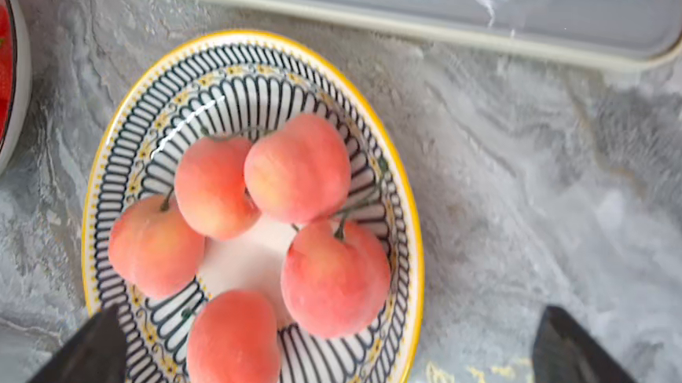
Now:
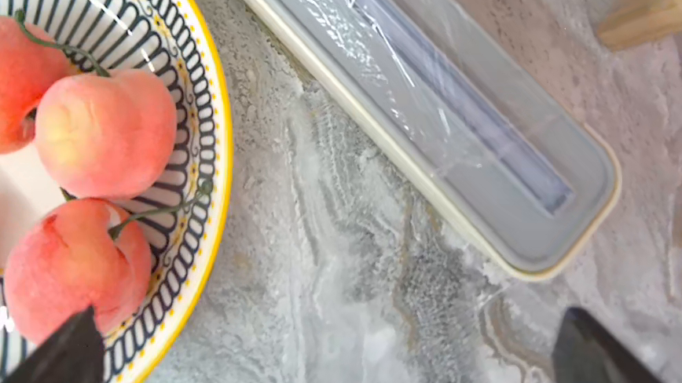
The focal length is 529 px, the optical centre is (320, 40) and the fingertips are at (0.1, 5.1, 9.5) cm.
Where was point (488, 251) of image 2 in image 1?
[612, 62]
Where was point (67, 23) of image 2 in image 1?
[242, 118]
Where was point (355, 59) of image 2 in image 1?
out of view
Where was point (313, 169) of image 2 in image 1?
[466, 104]
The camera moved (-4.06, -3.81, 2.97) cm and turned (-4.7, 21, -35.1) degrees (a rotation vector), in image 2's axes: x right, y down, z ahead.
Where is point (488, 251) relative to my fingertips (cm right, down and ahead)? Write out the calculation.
In image 1: (612, 62)
Lens distortion: small, but non-square pixels can throw off triangulation
Depth ≈ 17.6 cm
Right of the camera ≈ 5.6 cm
Down from the camera ≈ 6.6 cm
Offset = (right, down, depth) - fingertips = (5.6, 6.6, 17.6) - (0.1, 5.1, 9.5) = (5.5, 1.5, 8.1) cm
Would the fingertips close on that exact spot? no
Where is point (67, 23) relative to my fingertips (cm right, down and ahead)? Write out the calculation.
In image 1: (242, 118)
Lens distortion: small, but non-square pixels can throw off triangulation
Depth ≈ 24.0 cm
Right of the camera = (x - centre x) · depth / focal length = (67 - 320) · 24.0 / 529 = -11.5 cm
Down from the camera = (y - centre y) · depth / focal length = (23 - 40) · 24.0 / 529 = -0.8 cm
Offset = (right, down, depth) - fingertips = (-11.5, -0.8, 24.0) - (0.1, 5.1, 9.5) = (-11.6, -5.9, 14.5) cm
Would the fingertips close on that exact spot? no
